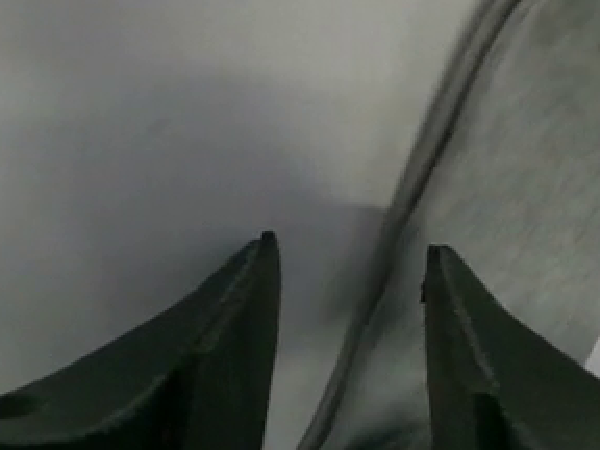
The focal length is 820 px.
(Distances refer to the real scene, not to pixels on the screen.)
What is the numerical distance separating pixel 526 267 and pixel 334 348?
0.165 ft

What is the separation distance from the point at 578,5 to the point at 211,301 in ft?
0.332

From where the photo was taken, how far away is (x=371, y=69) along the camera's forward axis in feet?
0.485

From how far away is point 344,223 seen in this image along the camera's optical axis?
6.29 inches

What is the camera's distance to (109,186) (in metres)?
0.135

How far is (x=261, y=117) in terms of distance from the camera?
0.465 feet

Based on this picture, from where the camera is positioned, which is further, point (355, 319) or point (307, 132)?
point (355, 319)

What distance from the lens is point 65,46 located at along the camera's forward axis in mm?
122

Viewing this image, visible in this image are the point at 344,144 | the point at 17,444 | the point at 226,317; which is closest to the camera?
the point at 17,444

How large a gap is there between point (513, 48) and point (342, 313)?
64 mm

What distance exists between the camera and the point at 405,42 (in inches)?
5.86

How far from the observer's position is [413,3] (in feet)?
0.478

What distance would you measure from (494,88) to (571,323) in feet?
0.244

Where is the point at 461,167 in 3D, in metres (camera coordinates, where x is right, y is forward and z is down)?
(0.034, 0.167, -0.012)

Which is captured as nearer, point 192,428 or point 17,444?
point 17,444

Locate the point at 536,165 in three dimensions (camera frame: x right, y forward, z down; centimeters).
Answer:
(5.2, 17.6, -1.3)

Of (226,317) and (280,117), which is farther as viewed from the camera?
(280,117)

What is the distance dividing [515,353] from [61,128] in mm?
76

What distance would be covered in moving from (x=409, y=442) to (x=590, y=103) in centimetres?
8.6

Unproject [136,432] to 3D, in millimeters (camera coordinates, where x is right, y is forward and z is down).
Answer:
(-13, 68, 16)

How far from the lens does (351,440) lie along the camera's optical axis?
18.1 centimetres

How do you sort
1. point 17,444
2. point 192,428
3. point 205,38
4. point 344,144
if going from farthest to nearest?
point 344,144 > point 205,38 > point 192,428 > point 17,444

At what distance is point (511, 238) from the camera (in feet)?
0.595
